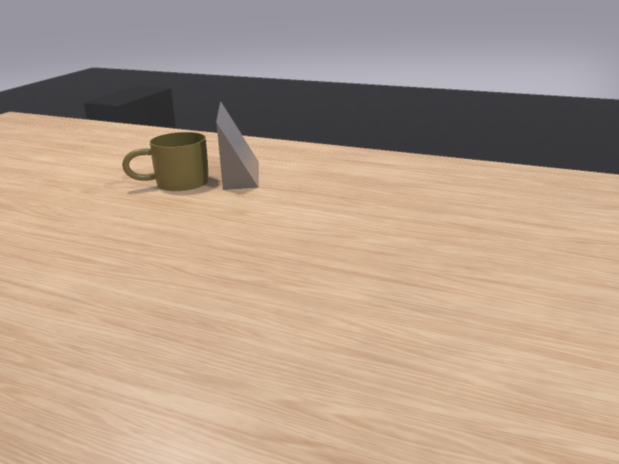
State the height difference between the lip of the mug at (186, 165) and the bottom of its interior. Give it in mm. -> 58 mm
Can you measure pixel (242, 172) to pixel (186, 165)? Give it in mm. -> 79 mm
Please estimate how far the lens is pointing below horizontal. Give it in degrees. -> 23 deg
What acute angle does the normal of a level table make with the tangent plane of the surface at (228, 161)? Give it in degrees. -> 0 deg
